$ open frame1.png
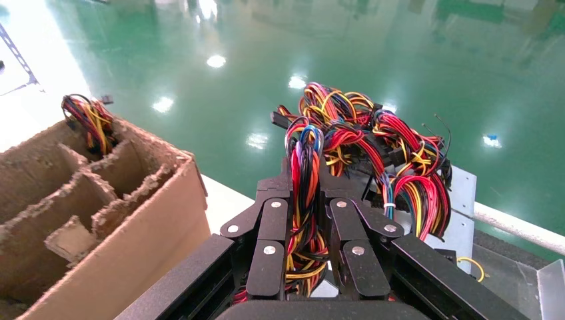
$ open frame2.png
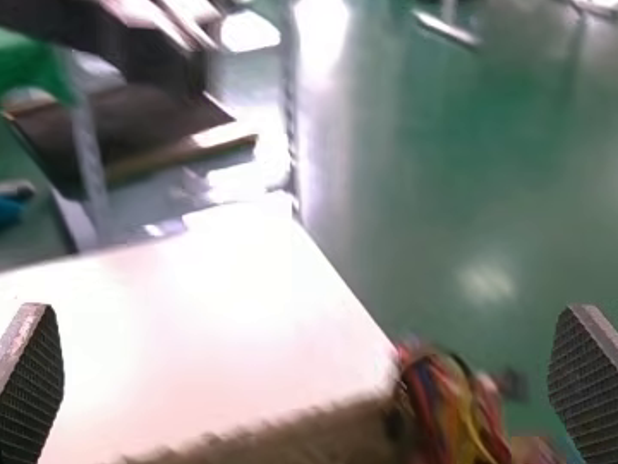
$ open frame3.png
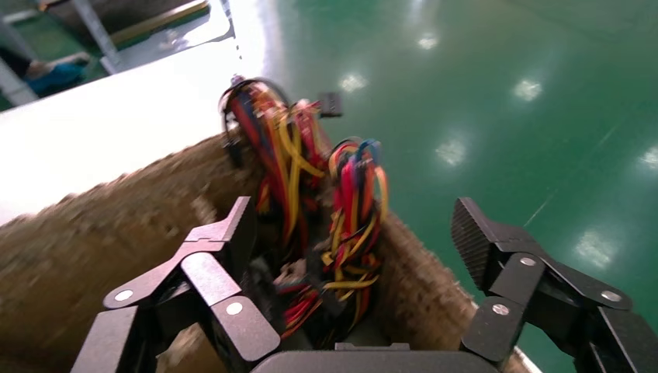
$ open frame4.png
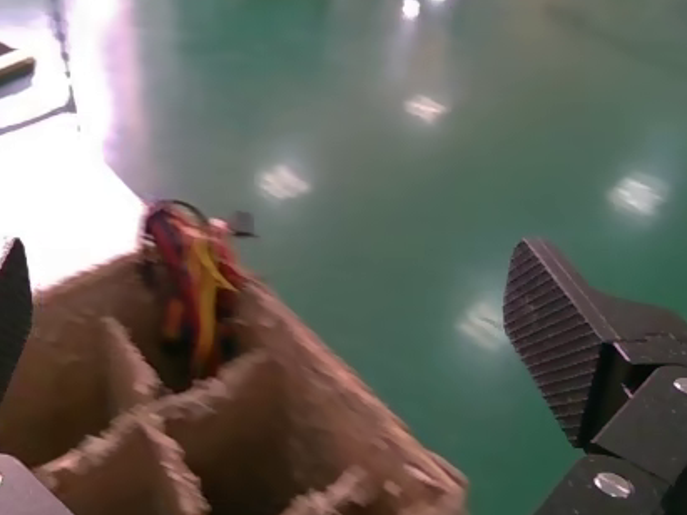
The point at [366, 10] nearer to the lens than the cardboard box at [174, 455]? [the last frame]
no
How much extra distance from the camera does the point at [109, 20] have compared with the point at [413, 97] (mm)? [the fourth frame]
about 456 millimeters
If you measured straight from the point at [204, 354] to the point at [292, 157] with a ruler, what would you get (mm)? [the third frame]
about 125 millimeters
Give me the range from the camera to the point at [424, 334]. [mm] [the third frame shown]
about 187 millimeters
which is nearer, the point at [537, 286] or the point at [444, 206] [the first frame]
the point at [444, 206]
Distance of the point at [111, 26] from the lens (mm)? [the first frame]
about 2926 millimeters
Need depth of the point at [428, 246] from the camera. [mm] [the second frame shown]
about 2368 millimeters
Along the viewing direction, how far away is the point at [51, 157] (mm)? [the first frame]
about 504 millimeters
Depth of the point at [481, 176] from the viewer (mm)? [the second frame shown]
about 2764 millimeters
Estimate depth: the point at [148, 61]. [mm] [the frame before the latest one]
about 1293 millimeters
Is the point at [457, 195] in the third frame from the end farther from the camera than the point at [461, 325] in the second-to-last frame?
yes
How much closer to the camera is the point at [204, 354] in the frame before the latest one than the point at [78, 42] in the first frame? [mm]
2459 millimeters
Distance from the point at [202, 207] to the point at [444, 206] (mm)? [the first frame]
about 405 millimeters
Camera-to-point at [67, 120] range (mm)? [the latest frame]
about 1721 millimeters
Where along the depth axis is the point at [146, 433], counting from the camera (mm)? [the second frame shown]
about 767 millimeters
